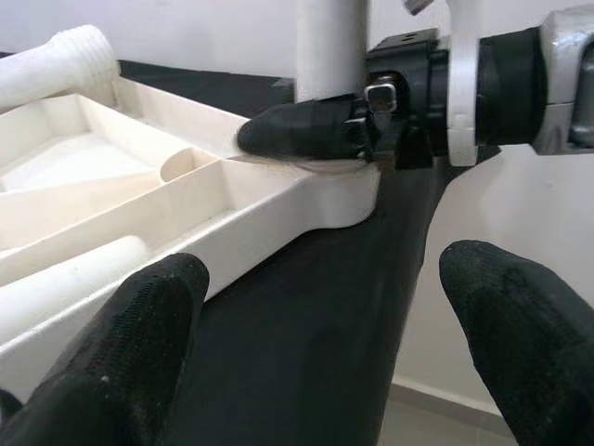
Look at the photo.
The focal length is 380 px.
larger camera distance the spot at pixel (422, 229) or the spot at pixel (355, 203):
The spot at pixel (422, 229).
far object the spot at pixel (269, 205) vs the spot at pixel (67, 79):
The spot at pixel (67, 79).
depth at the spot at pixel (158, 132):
27.9 cm.
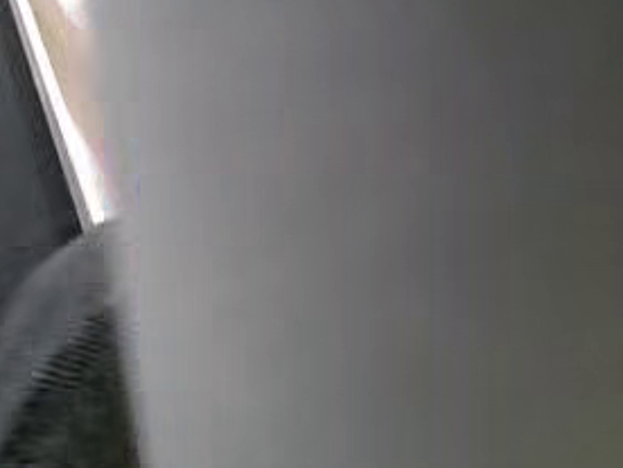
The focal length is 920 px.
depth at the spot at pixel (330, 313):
6.2 cm.
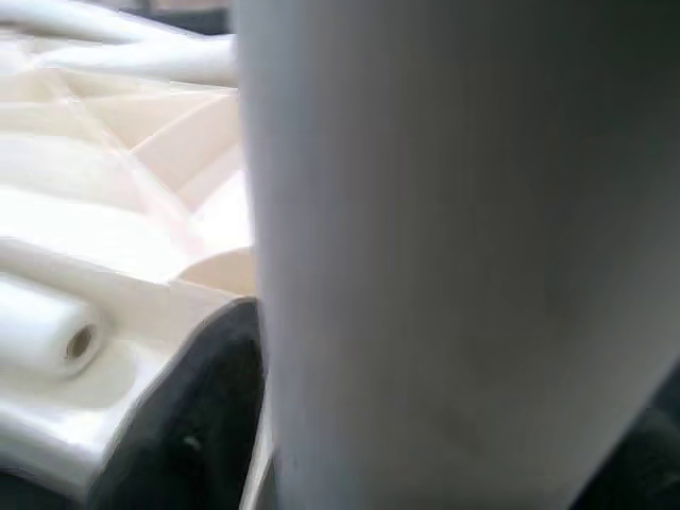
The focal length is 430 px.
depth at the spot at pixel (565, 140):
4.1 cm.
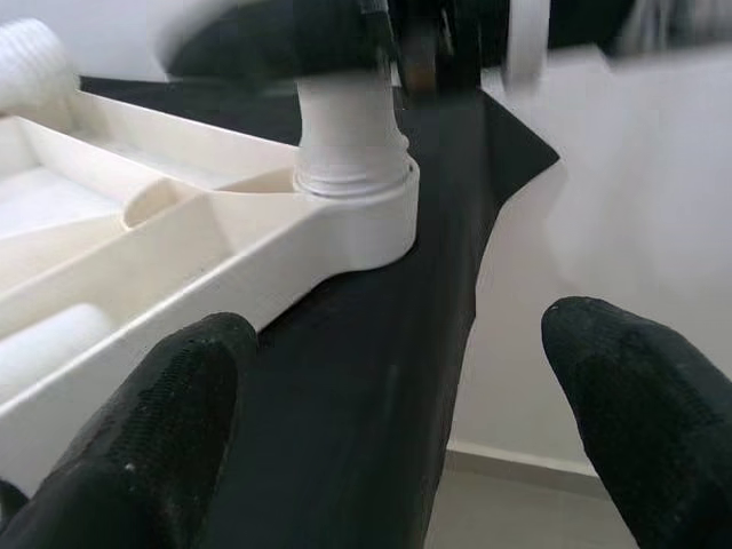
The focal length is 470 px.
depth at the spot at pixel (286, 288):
19.4 cm.
